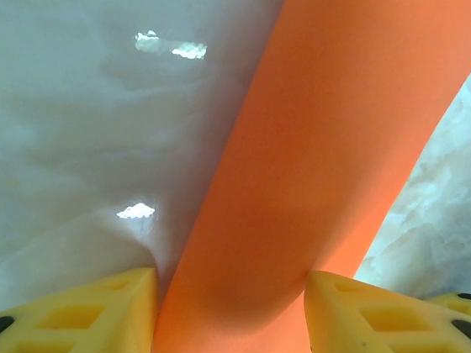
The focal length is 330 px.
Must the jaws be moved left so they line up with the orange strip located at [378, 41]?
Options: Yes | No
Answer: No
